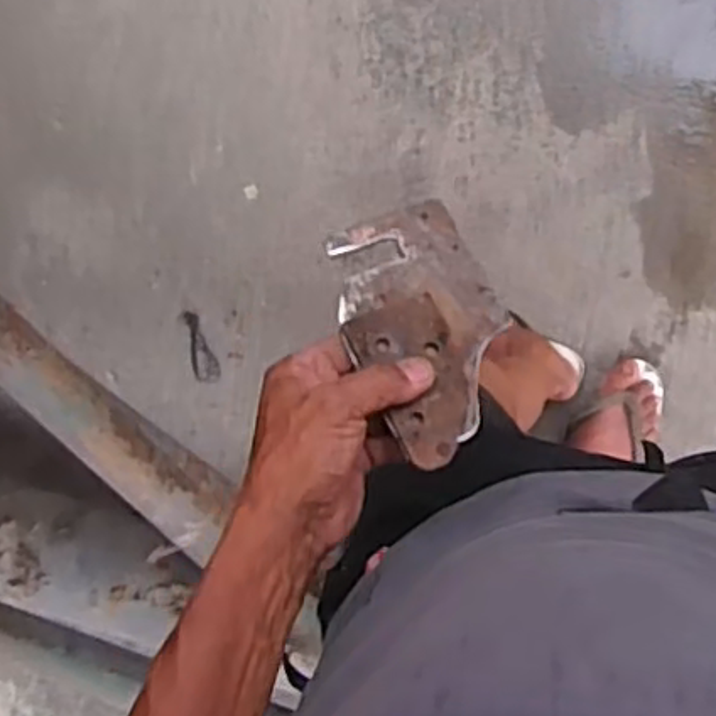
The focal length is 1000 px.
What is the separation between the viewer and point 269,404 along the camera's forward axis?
0.526 meters

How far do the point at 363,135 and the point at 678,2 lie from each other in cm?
47.6

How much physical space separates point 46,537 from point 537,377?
752 millimetres

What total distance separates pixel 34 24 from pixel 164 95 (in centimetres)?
22.8

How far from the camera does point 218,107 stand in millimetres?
1520

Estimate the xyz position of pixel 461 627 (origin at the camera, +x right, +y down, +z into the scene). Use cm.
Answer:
(4.0, 10.3, 38.3)

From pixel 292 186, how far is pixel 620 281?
50.4 cm

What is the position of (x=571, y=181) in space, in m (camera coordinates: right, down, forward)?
(0.303, -0.250, 1.394)

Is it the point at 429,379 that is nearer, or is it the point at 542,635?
the point at 542,635

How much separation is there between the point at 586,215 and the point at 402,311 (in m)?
0.895

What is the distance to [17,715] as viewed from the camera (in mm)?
1742

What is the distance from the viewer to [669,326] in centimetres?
139.7

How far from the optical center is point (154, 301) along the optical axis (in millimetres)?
1576

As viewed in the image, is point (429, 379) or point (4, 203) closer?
point (429, 379)

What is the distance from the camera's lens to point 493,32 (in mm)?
1394

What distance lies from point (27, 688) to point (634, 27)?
4.679 feet

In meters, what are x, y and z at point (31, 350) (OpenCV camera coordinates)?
(-0.307, -0.008, 0.960)

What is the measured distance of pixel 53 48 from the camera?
1531 millimetres

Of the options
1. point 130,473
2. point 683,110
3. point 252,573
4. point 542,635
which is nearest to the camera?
point 542,635

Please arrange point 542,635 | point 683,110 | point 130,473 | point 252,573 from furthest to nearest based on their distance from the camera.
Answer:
1. point 683,110
2. point 130,473
3. point 252,573
4. point 542,635

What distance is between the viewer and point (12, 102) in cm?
155.2

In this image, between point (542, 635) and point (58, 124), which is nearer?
point (542, 635)

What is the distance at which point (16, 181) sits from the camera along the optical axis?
5.202 ft
